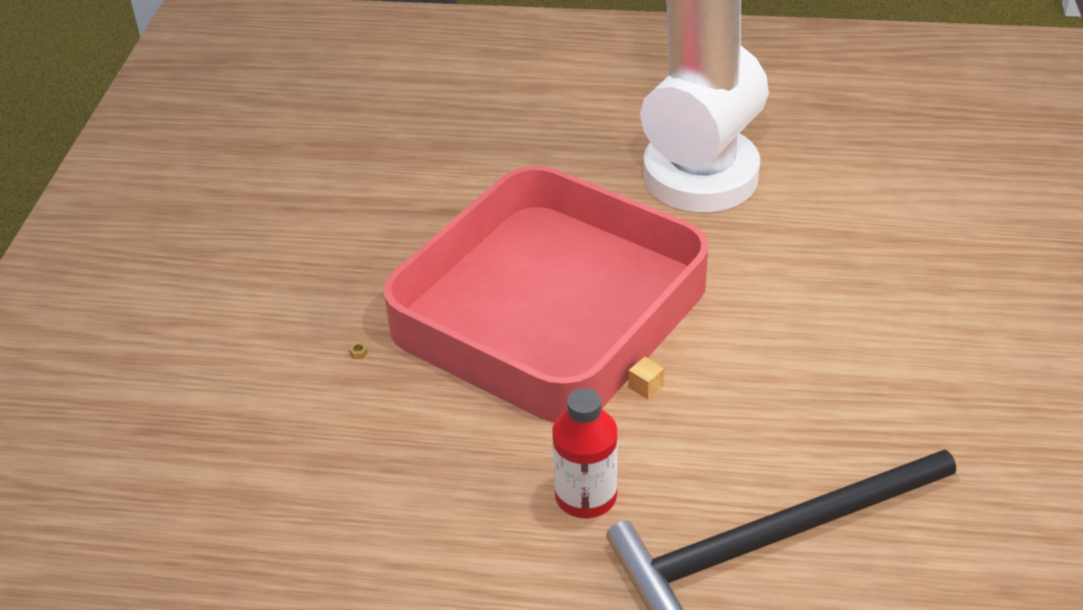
lens-to-bin near (547, 289) distance:
1.52 metres
the cube near (646, 378) distance to camera:
1.39 metres
depth at point (534, 278):
1.54 metres
range to the hammer near (763, 529):
1.25 metres
depth to the nut near (358, 347):
1.46 metres
lens-to-point (71, 66) distance:
3.43 metres
point (491, 241) depth value:
1.58 metres
